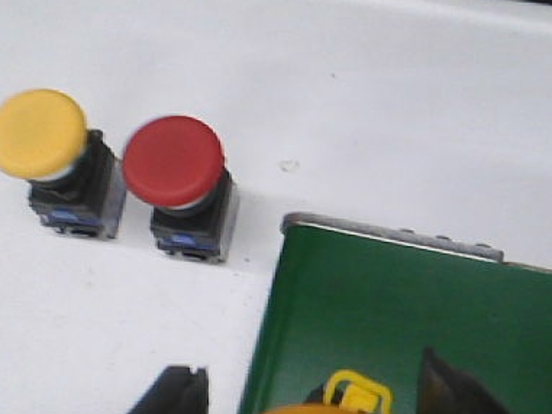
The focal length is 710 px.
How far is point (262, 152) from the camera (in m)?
0.35
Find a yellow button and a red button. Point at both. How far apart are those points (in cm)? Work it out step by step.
Yellow button: pixel (36, 135), depth ≈ 27.1 cm
Red button: pixel (174, 159), depth ≈ 26.6 cm
Offset across the image ≈ 5.3 cm
Depth offset = 27.1 − 26.6 = 0.5 cm
Straight-line distance = √(offset across the image² + depth offset²) = √(5.3² + 0.5²) = 5.3 cm
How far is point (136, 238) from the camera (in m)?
0.33
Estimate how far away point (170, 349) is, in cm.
31.6
